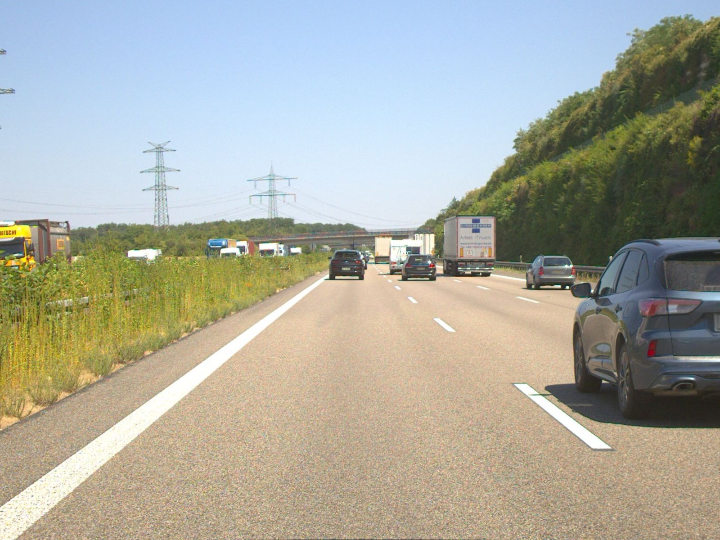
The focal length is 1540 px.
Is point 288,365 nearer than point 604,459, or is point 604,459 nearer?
point 604,459

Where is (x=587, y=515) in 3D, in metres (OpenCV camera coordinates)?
(1.33, 1.42, 9.00)

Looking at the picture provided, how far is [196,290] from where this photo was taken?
32.6m

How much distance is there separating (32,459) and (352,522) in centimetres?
340

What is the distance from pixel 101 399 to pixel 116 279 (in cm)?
978

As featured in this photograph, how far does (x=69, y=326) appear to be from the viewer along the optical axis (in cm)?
1806

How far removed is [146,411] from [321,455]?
3.39 m

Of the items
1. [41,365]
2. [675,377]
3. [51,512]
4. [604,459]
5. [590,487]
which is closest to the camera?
[51,512]

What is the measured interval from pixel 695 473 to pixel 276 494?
9.81ft

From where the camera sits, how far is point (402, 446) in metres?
12.1

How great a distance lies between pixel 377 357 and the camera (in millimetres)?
22160

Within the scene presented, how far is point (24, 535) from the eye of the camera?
828 centimetres

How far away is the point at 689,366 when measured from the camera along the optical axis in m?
11.8

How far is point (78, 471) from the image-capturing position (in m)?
10.6

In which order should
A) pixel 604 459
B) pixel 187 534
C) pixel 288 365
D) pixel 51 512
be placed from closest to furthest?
pixel 187 534, pixel 51 512, pixel 604 459, pixel 288 365

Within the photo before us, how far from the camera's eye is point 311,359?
21.9 m

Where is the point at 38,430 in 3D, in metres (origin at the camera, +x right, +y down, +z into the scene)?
(-2.72, 1.35, 13.03)

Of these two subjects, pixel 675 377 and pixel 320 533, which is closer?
pixel 320 533

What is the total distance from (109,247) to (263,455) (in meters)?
14.3

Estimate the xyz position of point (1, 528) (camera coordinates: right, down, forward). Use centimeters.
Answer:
(-196, 140, 845)

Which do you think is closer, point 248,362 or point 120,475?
point 120,475

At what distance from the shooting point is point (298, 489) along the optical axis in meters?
9.95

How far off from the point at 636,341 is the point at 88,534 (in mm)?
6962
